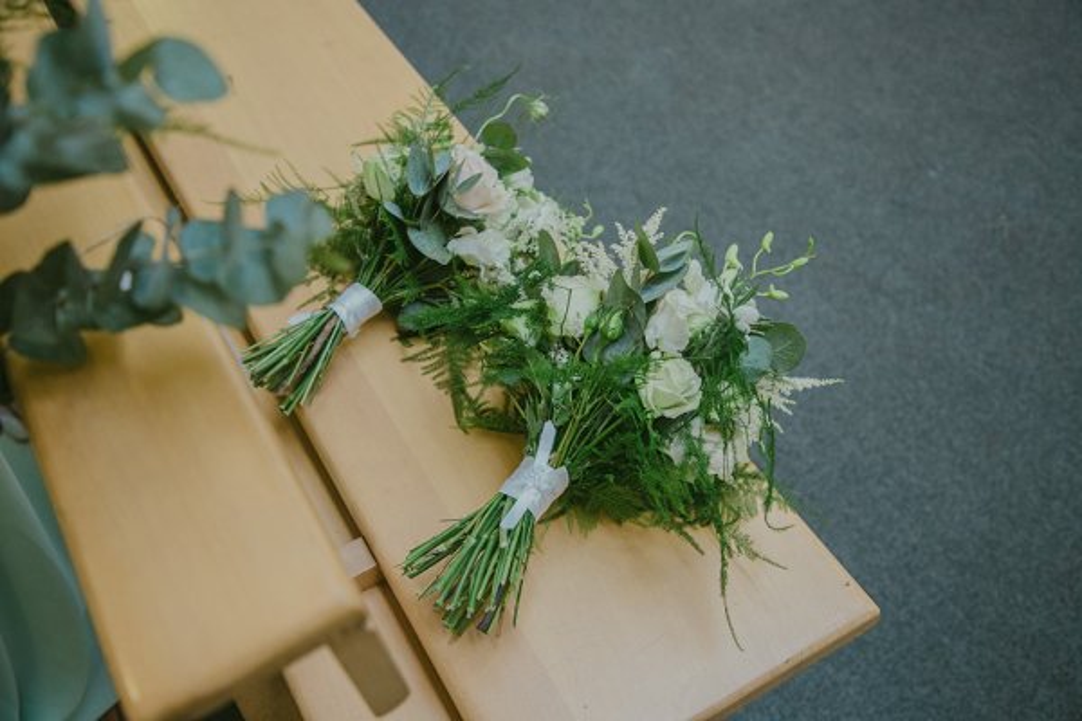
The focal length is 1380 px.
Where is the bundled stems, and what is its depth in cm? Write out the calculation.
Location: (475, 565)
Edges: (442, 615), (513, 500)
Size in pixels = sqrt((513 - 442)**2 + (615 - 500)**2) = 135 px
True size ~ 10.4 cm
Depth = focal length * true size / size in pixels = 1380 * 10.4 / 135 = 106.3 cm
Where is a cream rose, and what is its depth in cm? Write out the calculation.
Location: (682, 312)
Edges: (655, 346), (707, 282)
Size in pixels = sqrt((707 - 655)**2 + (346 - 282)**2) = 82 px
True size ~ 6.6 cm
Depth = focal length * true size / size in pixels = 1380 * 6.6 / 82 = 111.1 cm
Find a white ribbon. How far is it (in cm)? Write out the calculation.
Location: (534, 482)
Edges: (511, 529), (554, 426)
Size in pixels = sqrt((554 - 511)**2 + (529 - 426)**2) = 112 px
True size ~ 8.8 cm
Depth = focal length * true size / size in pixels = 1380 * 8.8 / 112 = 108.4 cm
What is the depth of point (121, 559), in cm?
75.7
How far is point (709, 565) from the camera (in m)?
1.128
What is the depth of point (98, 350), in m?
0.807
